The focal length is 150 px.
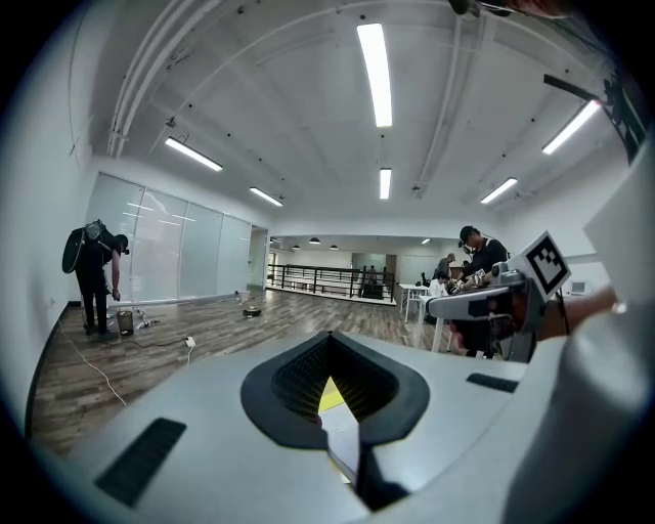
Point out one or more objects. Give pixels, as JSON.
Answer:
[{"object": "book", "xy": [338, 415]}]

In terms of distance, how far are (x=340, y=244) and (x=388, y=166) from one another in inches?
122.02

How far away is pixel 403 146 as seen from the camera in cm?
262.9

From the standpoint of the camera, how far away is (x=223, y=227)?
387.6cm

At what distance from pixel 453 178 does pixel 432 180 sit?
22.86 inches

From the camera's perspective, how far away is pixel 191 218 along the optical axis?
2.96 m

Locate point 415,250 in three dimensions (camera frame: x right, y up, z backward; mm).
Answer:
(3114, 319, -5139)

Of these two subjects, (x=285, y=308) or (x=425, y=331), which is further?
(x=285, y=308)

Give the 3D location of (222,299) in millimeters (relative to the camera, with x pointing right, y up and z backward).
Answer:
(-2779, -1062, -3549)

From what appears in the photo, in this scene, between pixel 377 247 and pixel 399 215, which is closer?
pixel 399 215

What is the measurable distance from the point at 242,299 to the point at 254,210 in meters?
3.00

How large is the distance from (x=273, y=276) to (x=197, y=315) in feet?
11.54

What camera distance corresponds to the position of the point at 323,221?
17.191 feet

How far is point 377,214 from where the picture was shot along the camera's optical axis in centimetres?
471.9

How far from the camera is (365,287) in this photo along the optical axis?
510.1 cm

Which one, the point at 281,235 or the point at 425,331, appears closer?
the point at 425,331

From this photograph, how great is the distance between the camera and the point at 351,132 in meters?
2.52

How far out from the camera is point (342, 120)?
225.0 centimetres
